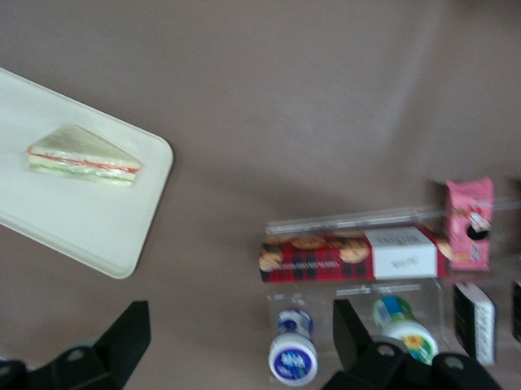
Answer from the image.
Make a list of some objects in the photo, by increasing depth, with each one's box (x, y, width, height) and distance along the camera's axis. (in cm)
1. white bottle: [269, 310, 48, 76]; 35.8 cm
2. white bottle: [372, 296, 67, 69]; 37.5 cm
3. red cookie box: [259, 225, 191, 58]; 38.4 cm
4. pink snack bag: [446, 178, 47, 93]; 41.1 cm
5. clear plastic organizer: [267, 202, 254, 188]; 45.1 cm
6. wrapped sandwich: [28, 124, 113, 62]; 52.6 cm
7. white tray: [0, 69, 173, 210]; 55.4 cm

